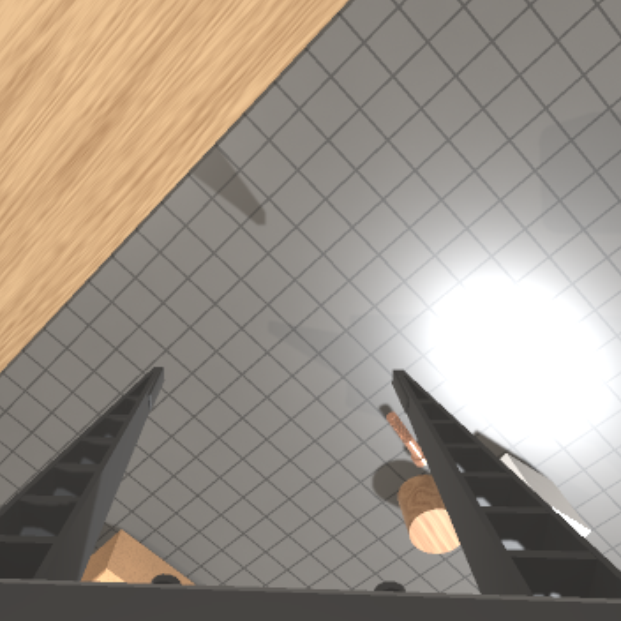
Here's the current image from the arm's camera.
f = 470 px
In camera coordinates, the cylinder at (426, 516) has a depth of 26.3 cm.
The bolt at (406, 440) has a depth from the camera of 26.7 cm.
From the viewpoint of this photo, the spot at (466, 583) is 31.7 cm away.
The range offset of the spot at (177, 37) beyond the spot at (205, 330) is 56.7 cm.
Between the spot at (239, 336) and the spot at (498, 96), the one that comes first in depth is the spot at (498, 96).
From the viewpoint of this photo, the spot at (524, 23) is 20.2 cm away.
The spot at (591, 170) has a depth from the camera of 22.7 cm.
